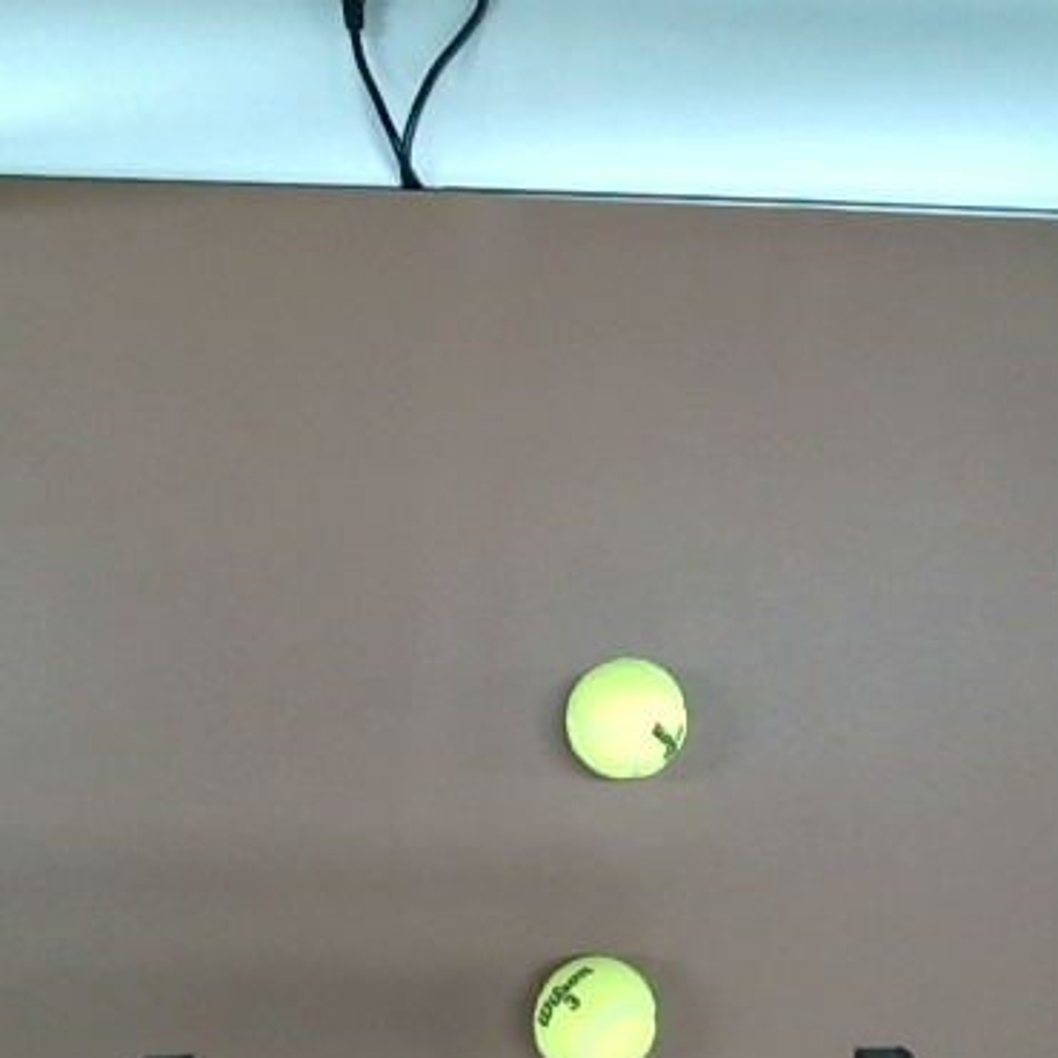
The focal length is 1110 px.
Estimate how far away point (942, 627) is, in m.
0.659
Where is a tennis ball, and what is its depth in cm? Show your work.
Position in the image: (599, 1013)
Opposite edges: (536, 1019), (653, 1019)
Size in the image = 653 - 536 = 117 px
True size ≈ 6.3 cm
Depth = focal length × true size / size in the image = 1110 × 6.3 / 117 = 59.8 cm
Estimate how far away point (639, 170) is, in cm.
67.4
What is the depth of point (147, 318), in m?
0.675
